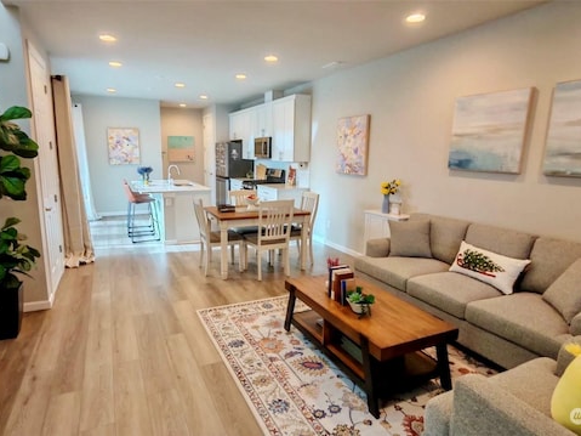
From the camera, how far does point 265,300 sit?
11.5 feet

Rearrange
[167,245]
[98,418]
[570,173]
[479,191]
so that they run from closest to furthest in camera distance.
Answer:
1. [98,418]
2. [570,173]
3. [479,191]
4. [167,245]

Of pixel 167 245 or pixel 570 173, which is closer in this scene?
pixel 570 173

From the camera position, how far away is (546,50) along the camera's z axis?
291cm

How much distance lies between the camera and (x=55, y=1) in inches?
102

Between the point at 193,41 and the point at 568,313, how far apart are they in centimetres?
378

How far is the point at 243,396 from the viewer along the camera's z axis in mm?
2146

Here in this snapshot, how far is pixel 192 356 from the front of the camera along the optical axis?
2.53 metres

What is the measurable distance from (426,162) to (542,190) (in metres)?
1.18

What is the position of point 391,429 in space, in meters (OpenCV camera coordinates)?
(0.53, 1.12, 1.95)

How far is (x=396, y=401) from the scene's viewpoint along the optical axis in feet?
7.12

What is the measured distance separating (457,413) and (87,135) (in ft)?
26.3

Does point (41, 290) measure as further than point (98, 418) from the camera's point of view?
Yes

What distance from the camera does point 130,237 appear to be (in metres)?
5.87

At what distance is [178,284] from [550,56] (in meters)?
3.86

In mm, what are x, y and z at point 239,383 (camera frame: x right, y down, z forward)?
(-328, 1045, 2259)

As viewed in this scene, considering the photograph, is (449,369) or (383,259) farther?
(383,259)

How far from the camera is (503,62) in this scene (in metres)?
3.20

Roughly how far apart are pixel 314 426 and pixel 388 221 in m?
2.49

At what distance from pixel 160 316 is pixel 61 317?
0.86 meters

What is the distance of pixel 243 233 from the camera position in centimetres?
434

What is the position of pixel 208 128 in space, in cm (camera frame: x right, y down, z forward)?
(-207, -223, 881)

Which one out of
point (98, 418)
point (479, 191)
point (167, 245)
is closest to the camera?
point (98, 418)
